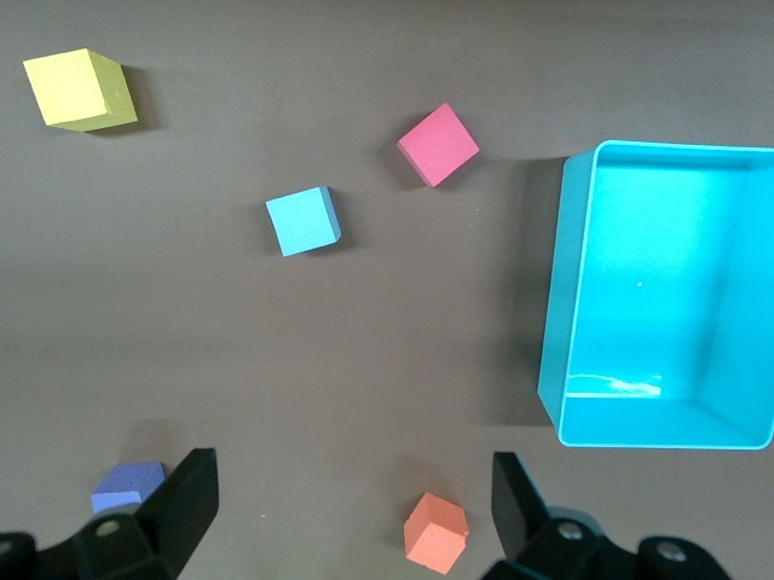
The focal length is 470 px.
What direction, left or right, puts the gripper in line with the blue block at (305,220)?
Left
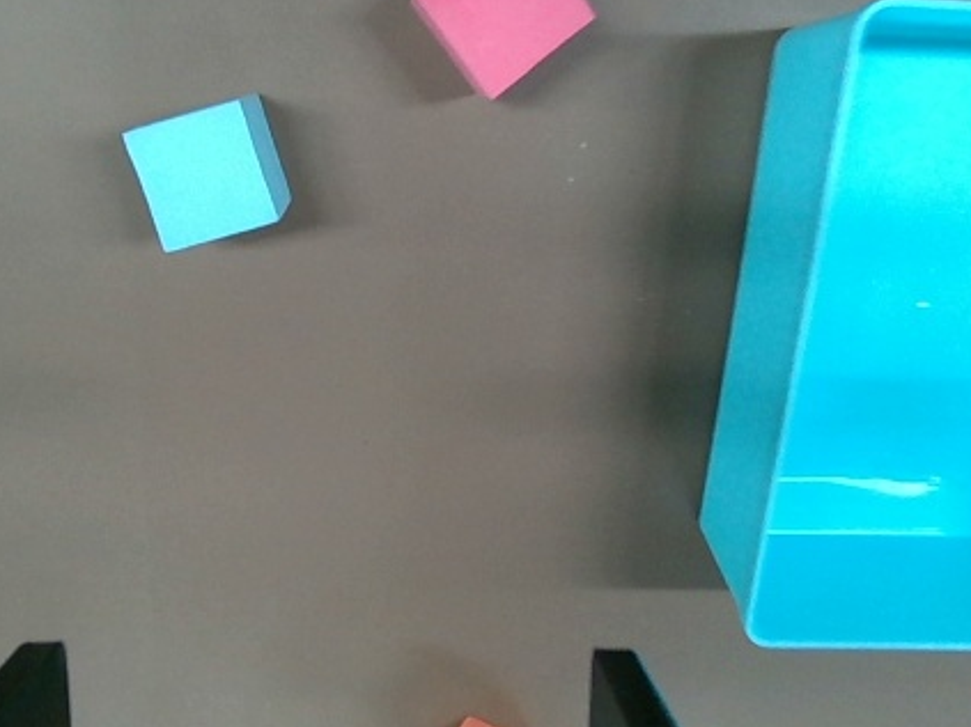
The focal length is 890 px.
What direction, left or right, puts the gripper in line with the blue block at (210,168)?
Left
